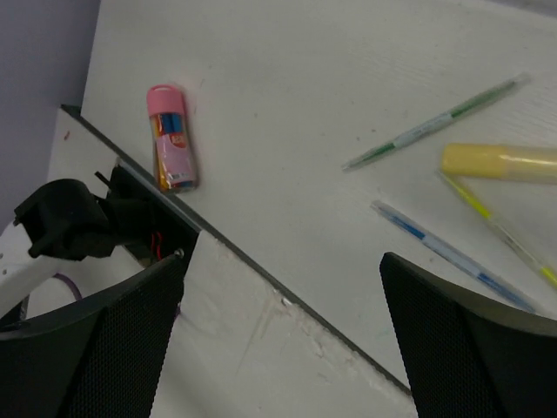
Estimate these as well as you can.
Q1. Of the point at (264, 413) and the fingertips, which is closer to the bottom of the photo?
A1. The point at (264, 413).

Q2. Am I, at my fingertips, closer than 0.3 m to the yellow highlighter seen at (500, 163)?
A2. Yes.

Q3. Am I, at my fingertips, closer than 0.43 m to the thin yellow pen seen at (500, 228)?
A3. Yes.

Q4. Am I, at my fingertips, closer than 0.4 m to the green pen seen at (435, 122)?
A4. Yes.

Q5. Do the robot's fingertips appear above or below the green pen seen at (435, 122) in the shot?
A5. Below.

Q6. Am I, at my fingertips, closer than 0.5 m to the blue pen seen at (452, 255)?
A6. Yes.

